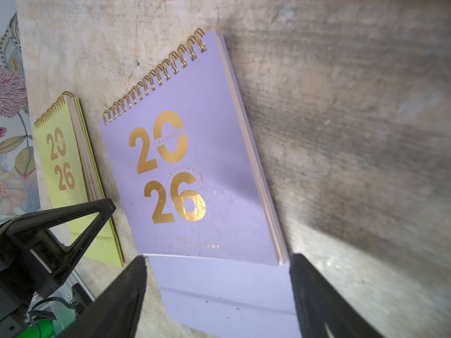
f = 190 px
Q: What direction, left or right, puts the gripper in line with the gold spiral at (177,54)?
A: Left.
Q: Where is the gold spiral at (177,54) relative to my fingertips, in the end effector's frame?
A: Left: 2.7 centimetres, up: 9.1 centimetres, forward: 8.4 centimetres.
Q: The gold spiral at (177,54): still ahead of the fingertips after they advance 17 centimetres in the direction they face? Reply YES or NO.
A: NO.
